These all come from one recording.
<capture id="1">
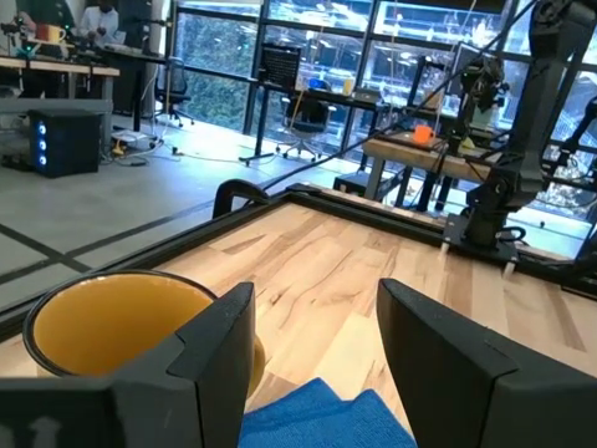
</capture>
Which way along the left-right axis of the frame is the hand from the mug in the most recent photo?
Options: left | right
right
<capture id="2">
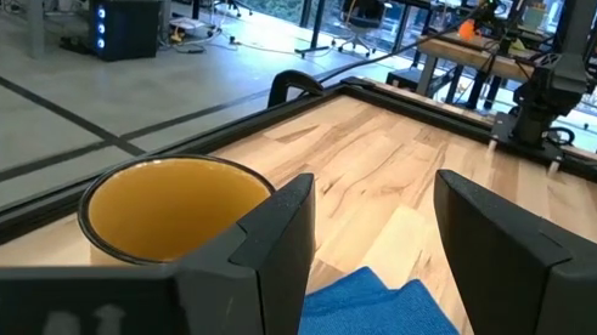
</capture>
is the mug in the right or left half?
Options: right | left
left
